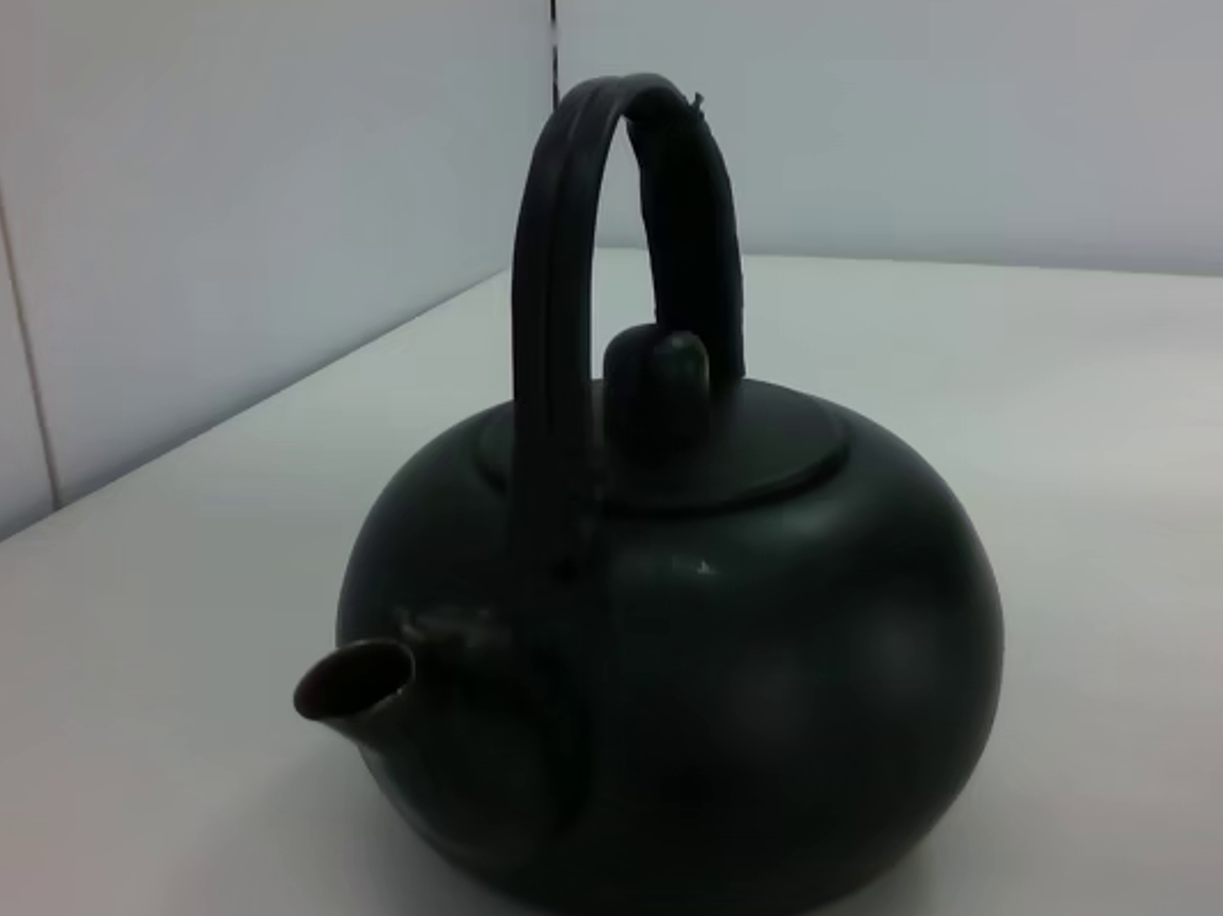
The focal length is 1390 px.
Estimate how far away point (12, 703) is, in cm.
37.6
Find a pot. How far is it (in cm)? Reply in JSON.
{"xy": [721, 669], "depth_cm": 23.6}
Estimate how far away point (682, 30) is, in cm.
76.8
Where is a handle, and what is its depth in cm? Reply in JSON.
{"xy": [694, 235], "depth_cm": 30.0}
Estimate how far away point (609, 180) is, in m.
0.82
